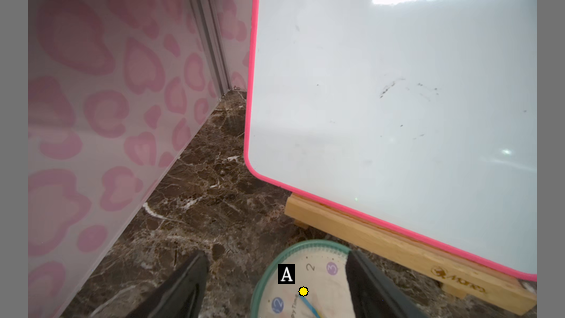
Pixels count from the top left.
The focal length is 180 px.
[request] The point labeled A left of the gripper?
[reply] No
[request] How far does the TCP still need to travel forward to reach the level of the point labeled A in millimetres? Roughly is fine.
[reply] Around 28mm
